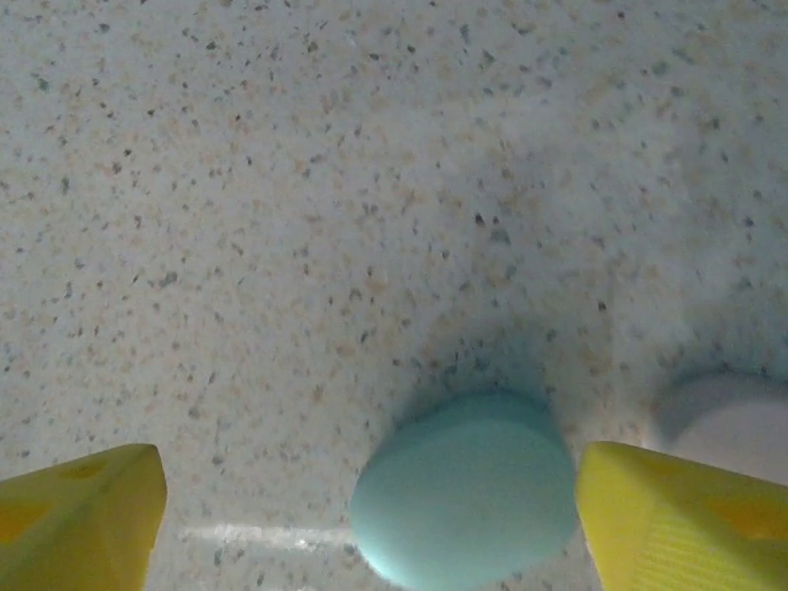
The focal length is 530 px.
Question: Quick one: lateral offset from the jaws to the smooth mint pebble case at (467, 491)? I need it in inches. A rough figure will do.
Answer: 1 inch right

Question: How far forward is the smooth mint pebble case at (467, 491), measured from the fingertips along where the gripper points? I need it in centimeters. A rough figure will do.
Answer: About 2 centimeters

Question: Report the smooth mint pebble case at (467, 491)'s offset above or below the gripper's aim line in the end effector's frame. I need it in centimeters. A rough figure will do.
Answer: Down 3 centimeters

